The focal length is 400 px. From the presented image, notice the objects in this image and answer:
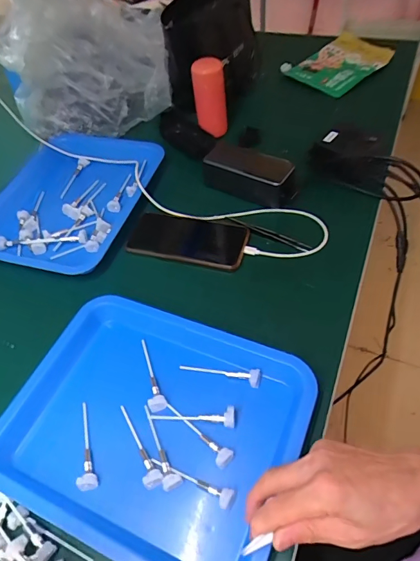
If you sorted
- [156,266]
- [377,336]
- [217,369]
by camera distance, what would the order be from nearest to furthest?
1. [217,369]
2. [156,266]
3. [377,336]

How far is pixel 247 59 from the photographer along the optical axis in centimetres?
79.8

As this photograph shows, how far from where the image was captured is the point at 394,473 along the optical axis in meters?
0.301

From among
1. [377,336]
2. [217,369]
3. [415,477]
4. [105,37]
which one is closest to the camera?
[415,477]

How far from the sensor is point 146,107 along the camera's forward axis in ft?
2.413

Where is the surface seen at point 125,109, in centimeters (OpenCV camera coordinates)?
(-14.8, -30.0, 70.2)

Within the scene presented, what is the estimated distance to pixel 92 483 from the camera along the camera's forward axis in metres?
0.377

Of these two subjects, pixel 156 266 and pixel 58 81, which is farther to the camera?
pixel 58 81

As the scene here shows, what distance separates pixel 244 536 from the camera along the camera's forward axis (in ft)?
1.135

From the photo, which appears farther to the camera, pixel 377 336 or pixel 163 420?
pixel 377 336

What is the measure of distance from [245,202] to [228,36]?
0.370 metres

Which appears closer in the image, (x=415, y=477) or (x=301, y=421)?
(x=415, y=477)

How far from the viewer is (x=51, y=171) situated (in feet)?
2.296

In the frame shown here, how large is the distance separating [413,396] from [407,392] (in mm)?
19

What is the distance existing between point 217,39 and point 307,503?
792mm

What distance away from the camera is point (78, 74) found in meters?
0.675

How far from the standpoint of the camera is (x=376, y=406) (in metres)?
1.149

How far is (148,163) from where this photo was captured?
0.688 metres

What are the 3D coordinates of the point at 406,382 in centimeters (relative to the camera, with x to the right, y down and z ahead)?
(58.7, 30.4, 119.4)

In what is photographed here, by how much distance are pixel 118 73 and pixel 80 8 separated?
0.118m

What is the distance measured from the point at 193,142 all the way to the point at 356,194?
0.287 metres

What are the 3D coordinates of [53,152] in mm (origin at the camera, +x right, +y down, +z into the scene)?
(-270, -220, 692)

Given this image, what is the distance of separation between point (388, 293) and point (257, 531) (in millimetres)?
1237
